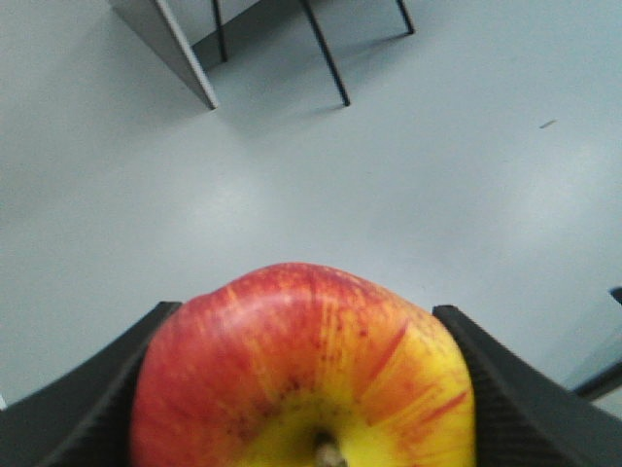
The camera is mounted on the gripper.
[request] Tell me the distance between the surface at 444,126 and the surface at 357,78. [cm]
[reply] 33.1 cm
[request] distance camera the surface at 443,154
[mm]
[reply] 1319 mm
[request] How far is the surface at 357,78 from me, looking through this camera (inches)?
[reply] 59.5 in
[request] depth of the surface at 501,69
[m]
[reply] 1.423 m
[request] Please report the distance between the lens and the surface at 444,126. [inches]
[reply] 53.6 in
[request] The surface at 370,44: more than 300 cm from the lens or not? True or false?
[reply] false
